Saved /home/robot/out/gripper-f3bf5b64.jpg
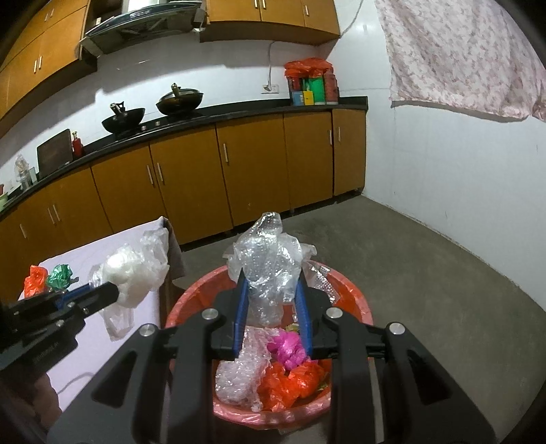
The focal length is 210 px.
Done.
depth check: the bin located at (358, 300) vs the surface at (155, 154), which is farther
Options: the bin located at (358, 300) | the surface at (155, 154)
the surface at (155, 154)
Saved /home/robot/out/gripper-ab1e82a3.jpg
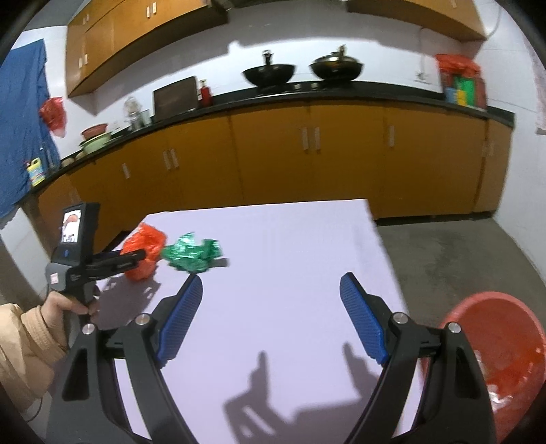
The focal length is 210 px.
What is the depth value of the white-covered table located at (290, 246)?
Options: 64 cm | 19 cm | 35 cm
35 cm
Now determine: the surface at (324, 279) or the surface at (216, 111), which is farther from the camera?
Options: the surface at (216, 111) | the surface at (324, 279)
the surface at (216, 111)
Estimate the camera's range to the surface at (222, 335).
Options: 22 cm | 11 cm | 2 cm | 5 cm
22 cm
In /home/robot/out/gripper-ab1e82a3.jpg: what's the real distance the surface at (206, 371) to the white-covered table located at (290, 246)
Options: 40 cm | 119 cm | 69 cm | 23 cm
23 cm
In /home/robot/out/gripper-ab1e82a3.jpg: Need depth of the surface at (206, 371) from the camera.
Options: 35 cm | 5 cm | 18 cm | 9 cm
18 cm
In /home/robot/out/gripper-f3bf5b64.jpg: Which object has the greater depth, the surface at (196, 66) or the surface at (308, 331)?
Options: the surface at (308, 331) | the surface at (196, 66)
the surface at (196, 66)
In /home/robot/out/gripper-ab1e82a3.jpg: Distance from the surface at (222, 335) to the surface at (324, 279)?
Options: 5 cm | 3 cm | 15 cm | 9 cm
15 cm
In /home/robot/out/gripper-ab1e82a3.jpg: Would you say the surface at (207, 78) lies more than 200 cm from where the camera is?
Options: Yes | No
No
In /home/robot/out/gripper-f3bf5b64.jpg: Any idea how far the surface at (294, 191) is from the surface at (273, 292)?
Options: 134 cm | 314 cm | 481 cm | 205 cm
134 cm
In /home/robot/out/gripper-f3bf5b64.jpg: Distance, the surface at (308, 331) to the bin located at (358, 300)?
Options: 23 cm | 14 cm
23 cm
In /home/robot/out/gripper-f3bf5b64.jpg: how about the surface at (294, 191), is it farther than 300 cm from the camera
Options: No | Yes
No
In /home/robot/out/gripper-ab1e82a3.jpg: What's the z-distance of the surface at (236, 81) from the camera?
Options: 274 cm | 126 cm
126 cm
